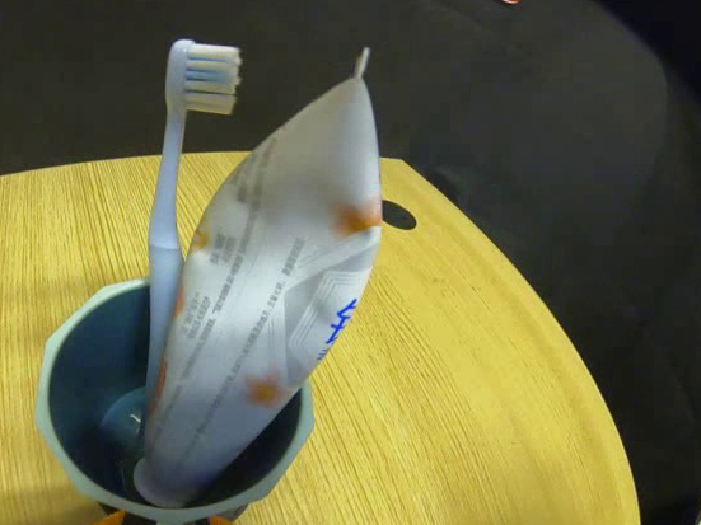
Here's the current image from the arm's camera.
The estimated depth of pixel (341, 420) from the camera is 0.283 m.
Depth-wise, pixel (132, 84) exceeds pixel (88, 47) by 0.058 m.
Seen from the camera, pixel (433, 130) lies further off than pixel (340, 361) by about 0.261 m.
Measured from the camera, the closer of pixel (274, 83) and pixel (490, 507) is pixel (490, 507).
